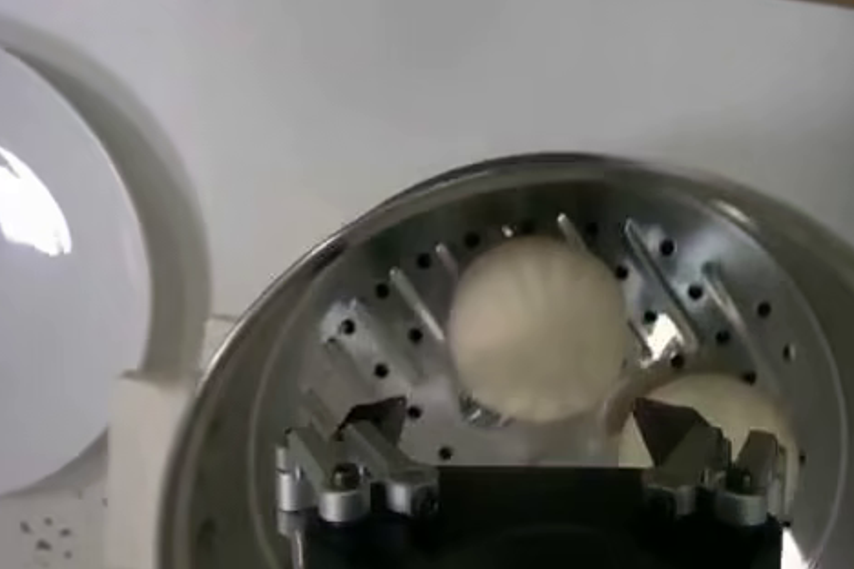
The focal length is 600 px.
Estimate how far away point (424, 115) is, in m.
0.395
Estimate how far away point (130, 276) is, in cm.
38.5
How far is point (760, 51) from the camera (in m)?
0.396
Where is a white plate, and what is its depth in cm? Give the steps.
Position in the image: (26, 279)
Edge pixels: (27, 68), (27, 486)
Size in the image = 486 - 68 = 418 px
Actual size ≈ 27.7 cm
Depth = focal length × actual size / size in the image = 600 × 27.7 / 418 = 39.8 cm
